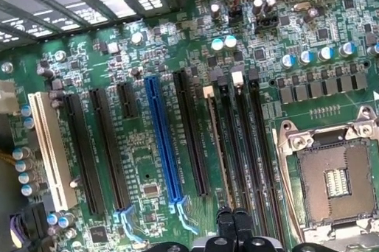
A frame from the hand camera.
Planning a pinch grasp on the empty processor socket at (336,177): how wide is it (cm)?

4.8

